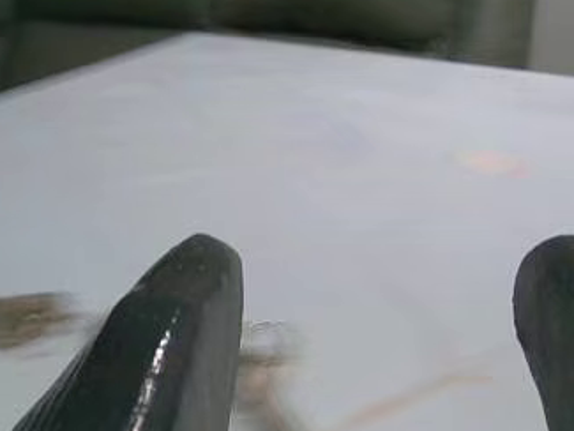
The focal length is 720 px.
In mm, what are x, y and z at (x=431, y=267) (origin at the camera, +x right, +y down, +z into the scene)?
(67, 24, 326)

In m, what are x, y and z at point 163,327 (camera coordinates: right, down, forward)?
(-0.012, 0.011, 0.071)

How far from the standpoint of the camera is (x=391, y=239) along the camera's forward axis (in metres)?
0.354

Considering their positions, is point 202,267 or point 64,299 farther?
point 64,299

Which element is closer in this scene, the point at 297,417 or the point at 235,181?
the point at 297,417

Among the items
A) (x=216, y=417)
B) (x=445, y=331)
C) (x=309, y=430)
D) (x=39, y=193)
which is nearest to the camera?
(x=216, y=417)

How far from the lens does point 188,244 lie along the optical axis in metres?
0.098

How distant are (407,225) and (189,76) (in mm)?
392

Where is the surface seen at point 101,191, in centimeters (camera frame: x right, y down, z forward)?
(-9.9, -1.3, 38.7)

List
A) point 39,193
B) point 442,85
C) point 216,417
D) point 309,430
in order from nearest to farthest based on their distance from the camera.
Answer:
point 216,417
point 309,430
point 39,193
point 442,85

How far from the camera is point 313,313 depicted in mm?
280

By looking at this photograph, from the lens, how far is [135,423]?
60mm

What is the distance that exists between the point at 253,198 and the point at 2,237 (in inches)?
5.11

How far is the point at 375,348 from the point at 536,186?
0.769ft

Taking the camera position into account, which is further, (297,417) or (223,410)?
(297,417)

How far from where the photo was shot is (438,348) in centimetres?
26.2

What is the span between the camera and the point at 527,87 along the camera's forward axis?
29.35 inches

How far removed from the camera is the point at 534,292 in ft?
0.321

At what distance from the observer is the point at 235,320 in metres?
0.098

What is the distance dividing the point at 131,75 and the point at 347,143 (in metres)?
0.285

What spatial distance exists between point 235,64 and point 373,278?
0.502m

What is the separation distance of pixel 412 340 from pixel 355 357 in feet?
0.087

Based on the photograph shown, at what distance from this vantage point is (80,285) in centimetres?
29.0
